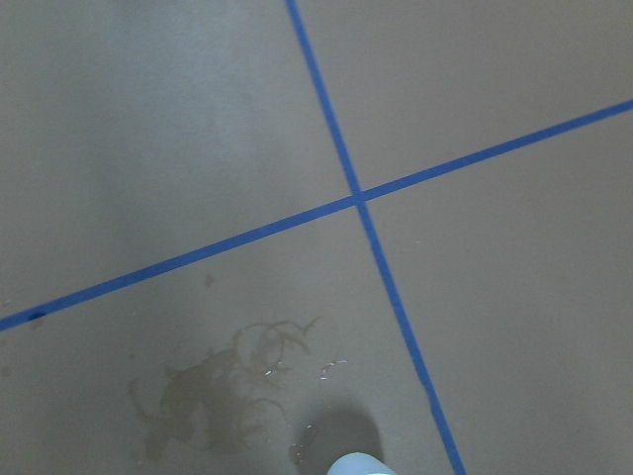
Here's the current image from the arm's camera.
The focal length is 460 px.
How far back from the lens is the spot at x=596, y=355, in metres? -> 0.437 m
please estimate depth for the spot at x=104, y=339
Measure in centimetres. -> 39.9 cm
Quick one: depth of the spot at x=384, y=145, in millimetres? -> 447 mm
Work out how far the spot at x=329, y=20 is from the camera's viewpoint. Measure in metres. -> 0.460 m
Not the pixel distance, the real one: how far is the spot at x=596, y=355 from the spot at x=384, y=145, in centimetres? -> 28.7 cm
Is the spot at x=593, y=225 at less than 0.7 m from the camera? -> yes
